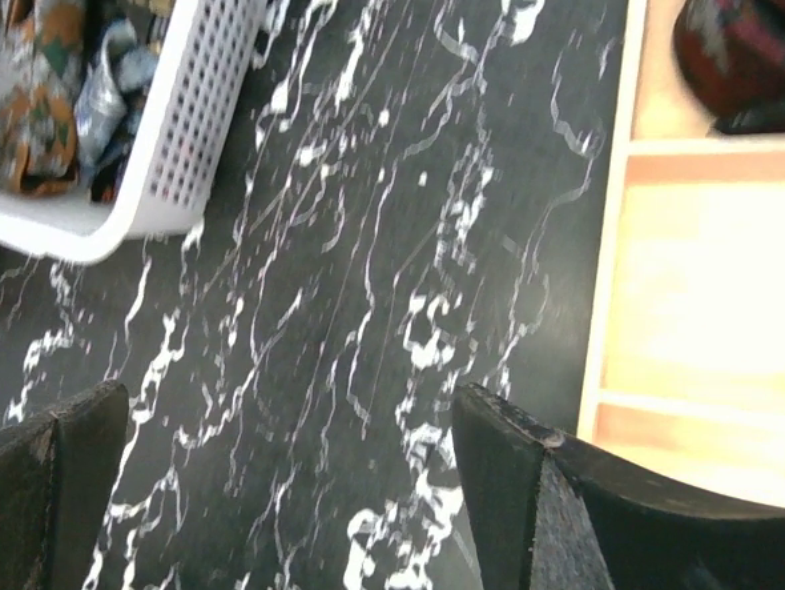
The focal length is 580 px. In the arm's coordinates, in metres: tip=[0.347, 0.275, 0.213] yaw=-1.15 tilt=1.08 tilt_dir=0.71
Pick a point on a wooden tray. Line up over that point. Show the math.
Wooden tray: at (732, 385)
Spot straight below the gripper: (467, 396)
Offset right in the image ≈ 0.122 m
Offset up in the image ≈ 0.003 m
Image right, in the arm's axes = (cos(yaw), sin(yaw)) = (cos(-1.15), sin(-1.15)) = (0.408, -0.913)
Image up, in the arm's axes = (-sin(yaw), cos(yaw)) = (0.913, 0.408)
Move = offset right × image right + offset up × image up = 0.122 × (0.408, -0.913) + 0.003 × (0.913, 0.408) = (0.053, -0.110) m
Target = tip + move = (0.347, 0.275) + (0.053, -0.110) = (0.400, 0.165) m
Length of the move = √(0.053² + (-0.110)²) = 0.122 m
Lined up before moving (within 0.02 m)? 0.122 ≥ 0.02, so no
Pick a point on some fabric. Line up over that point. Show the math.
Fabric: at (775, 56)
Spot straight below the gripper: (467, 396)
Offset right in the image ≈ 0.138 m
Offset up in the image ≈ 0.125 m
Image right, in the arm's axes = (cos(yaw), sin(yaw)) = (cos(-1.15), sin(-1.15)) = (0.408, -0.913)
Image up, in the arm's axes = (-sin(yaw), cos(yaw)) = (0.913, 0.408)
Move = offset right × image right + offset up × image up = 0.138 × (0.408, -0.913) + 0.125 × (0.913, 0.408) = (0.170, -0.075) m
Target = tip + move = (0.347, 0.275) + (0.170, -0.075) = (0.517, 0.200) m
Length of the move = √(0.170² + (-0.075)²) = 0.186 m
Lined up before moving (within 0.02 m)? 0.186 ≥ 0.02, so no
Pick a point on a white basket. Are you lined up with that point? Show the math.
White basket: at (69, 229)
Spot straight below the gripper: (467, 396)
Offset right in the image ≈ -0.211 m
Offset up in the image ≈ 0.102 m
Image right, in the arm's axes = (cos(yaw), sin(yaw)) = (cos(-1.15), sin(-1.15)) = (0.408, -0.913)
Image up, in the arm's axes = (-sin(yaw), cos(yaw)) = (0.913, 0.408)
Move = offset right × image right + offset up × image up = -0.211 × (0.408, -0.913) + 0.102 × (0.913, 0.408) = (0.007, 0.234) m
Target = tip + move = (0.347, 0.275) + (0.007, 0.234) = (0.354, 0.509) m
Length of the move = √(0.007² + 0.234²) = 0.234 m
Lined up (within 0.02 m)? 0.234 ≥ 0.02, so no
